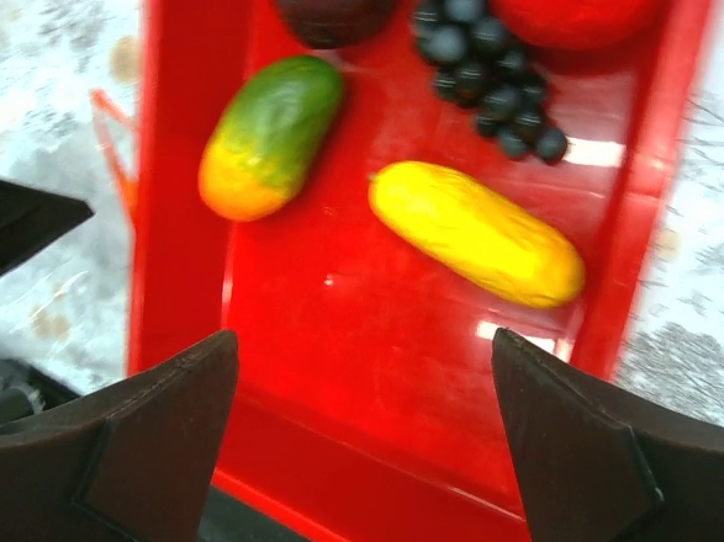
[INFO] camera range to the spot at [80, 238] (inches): 19
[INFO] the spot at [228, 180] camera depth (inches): 12
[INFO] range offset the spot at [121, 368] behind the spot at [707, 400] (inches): 9
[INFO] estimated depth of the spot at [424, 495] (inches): 12
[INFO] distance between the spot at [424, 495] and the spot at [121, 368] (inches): 13
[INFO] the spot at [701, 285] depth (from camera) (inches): 9
